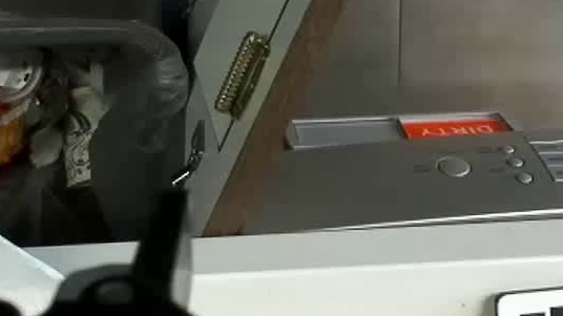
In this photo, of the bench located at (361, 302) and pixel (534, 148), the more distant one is pixel (534, 148).
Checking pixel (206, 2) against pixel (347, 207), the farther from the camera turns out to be pixel (206, 2).
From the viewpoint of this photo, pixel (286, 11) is 48.7 centimetres away.
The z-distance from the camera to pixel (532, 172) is 57.0 centimetres.
